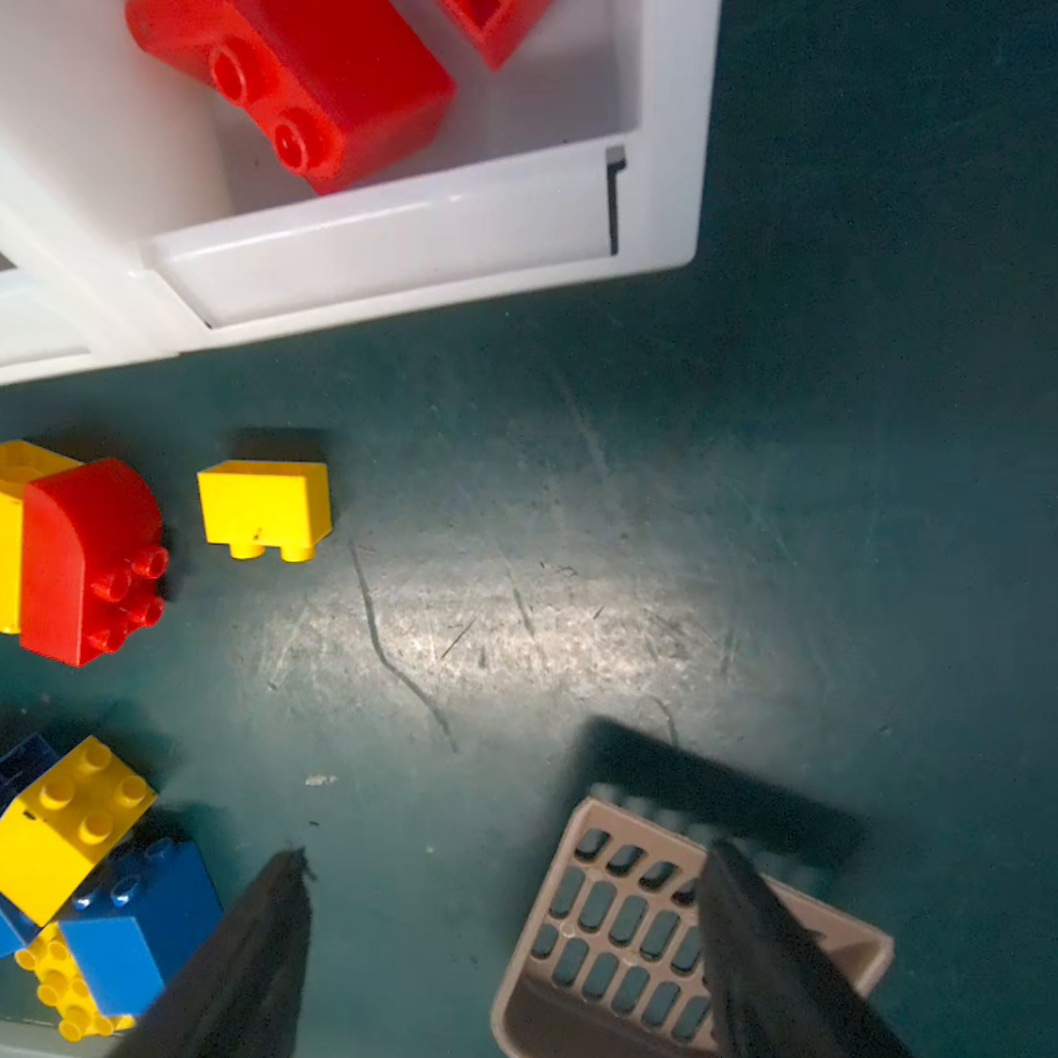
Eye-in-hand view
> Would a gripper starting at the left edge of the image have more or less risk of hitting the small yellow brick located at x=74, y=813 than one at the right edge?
more
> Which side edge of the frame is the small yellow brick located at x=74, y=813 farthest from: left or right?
right
